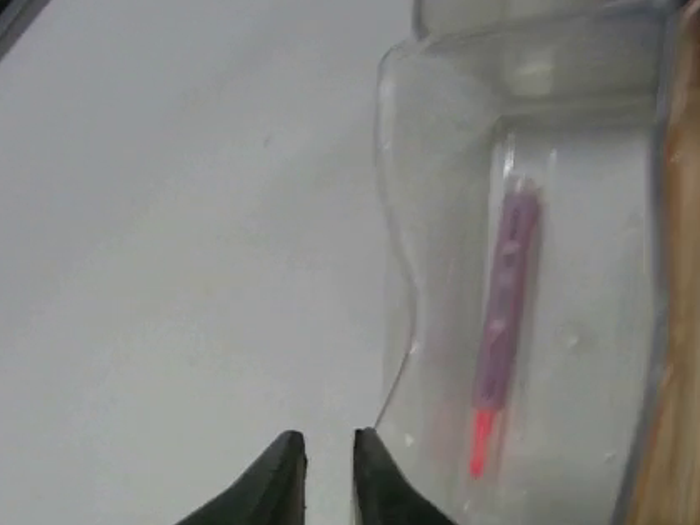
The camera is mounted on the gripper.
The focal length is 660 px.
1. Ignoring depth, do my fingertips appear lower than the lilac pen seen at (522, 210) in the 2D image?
Yes.
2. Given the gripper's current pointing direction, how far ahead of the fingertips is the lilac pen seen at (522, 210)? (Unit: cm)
10.3 cm forward.
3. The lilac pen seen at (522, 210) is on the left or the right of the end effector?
The lilac pen seen at (522, 210)? right.
